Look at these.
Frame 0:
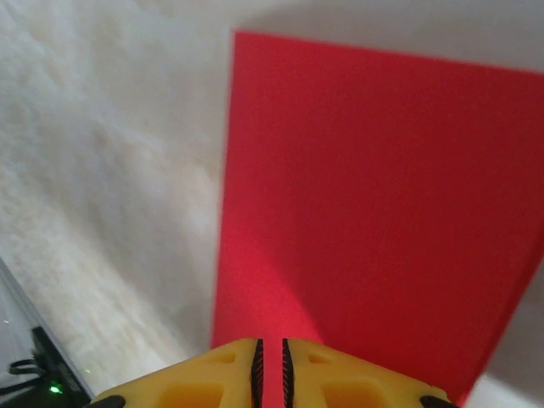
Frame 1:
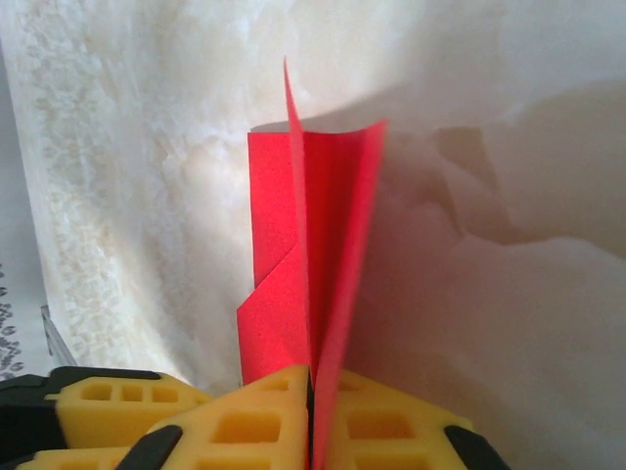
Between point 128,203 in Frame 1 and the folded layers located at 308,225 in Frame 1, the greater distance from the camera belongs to point 128,203 in Frame 1.
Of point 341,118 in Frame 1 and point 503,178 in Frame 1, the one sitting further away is point 341,118 in Frame 1.
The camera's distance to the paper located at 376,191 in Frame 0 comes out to 9.5 cm.
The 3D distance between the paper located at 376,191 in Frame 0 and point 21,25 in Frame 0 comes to 26.3 cm.
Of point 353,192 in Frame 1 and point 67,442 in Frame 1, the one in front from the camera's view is point 353,192 in Frame 1.
